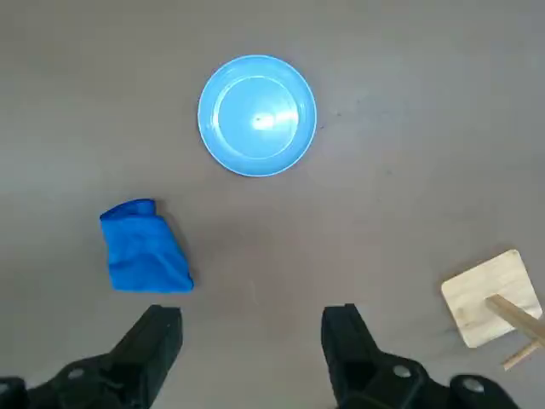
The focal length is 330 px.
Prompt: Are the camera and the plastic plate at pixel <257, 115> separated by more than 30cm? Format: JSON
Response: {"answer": true}

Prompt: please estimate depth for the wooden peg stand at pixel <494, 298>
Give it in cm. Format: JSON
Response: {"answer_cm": 62.2}

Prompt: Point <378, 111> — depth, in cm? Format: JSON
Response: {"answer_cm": 57.0}

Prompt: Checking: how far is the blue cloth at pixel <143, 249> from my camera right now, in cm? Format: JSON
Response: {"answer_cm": 57.8}

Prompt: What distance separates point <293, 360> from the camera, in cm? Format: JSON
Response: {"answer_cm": 66.3}

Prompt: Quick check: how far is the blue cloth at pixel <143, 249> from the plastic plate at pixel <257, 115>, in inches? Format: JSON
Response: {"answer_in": 12.1}

